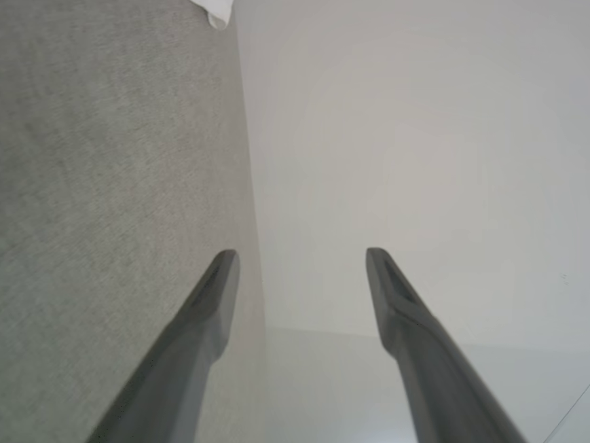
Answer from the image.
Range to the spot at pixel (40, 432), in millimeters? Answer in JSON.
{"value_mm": 131}

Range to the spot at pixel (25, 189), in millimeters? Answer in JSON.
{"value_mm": 120}

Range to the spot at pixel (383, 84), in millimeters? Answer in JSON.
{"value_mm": 523}

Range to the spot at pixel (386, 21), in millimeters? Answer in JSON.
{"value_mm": 487}

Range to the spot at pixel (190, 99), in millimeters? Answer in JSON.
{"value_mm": 231}

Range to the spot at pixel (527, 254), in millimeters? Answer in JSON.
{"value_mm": 556}

